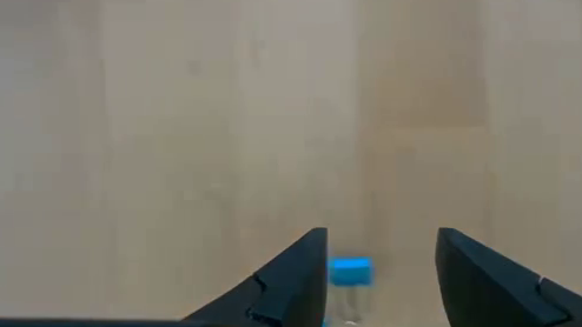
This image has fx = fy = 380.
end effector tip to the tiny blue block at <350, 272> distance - 4.0cm
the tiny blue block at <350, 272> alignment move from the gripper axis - left 0.5cm / down 2.7cm
